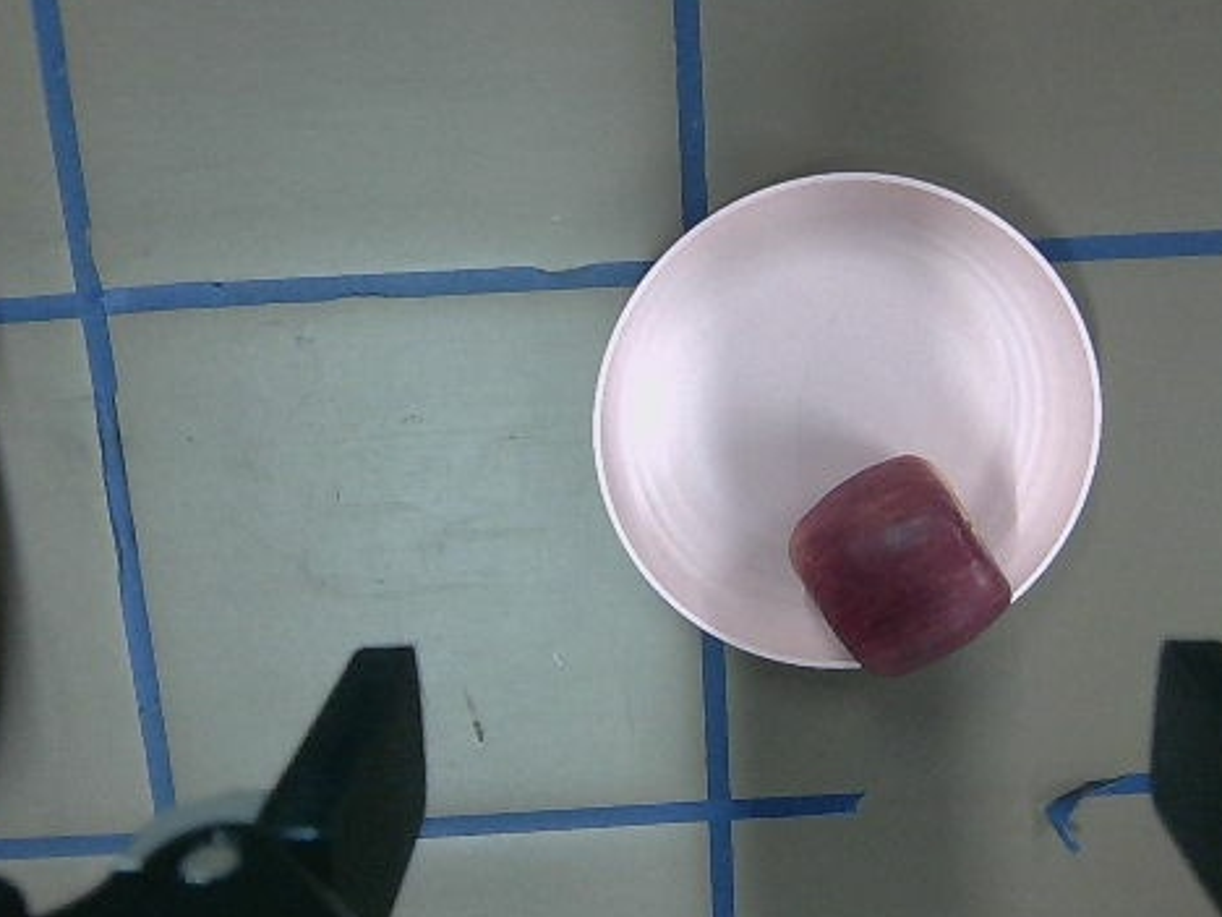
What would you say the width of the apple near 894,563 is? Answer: The span of the apple near 894,563 from edge to edge is 62 millimetres.
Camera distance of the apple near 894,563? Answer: From the lens, the apple near 894,563 is about 430 millimetres away.
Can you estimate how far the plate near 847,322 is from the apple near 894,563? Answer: The real-world distance between the apple near 894,563 and the plate near 847,322 is approximately 103 millimetres.
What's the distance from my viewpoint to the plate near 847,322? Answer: From where the picture was taken, the plate near 847,322 is about 484 millimetres away.
